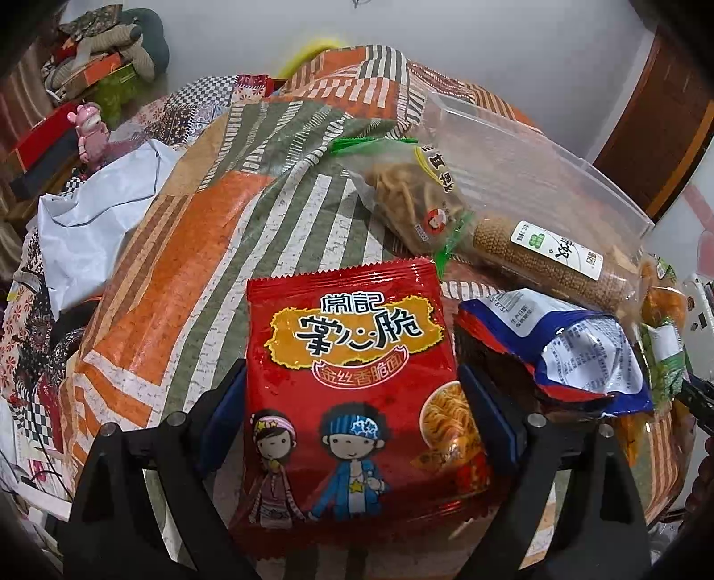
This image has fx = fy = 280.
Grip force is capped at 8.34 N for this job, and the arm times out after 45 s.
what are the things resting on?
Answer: a patterned patchwork-style cloth
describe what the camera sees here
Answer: A red snack packet sits between two dark gripper fingers over a striped patchwork cloth, with a clear plastic bin and other packaged snacks behind it and to the right.
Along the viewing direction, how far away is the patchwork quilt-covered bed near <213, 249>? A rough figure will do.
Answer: About 6 inches.
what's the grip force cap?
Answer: 8.34 N
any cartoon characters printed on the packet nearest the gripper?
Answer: Yes, two cartoon figures are printed on it.
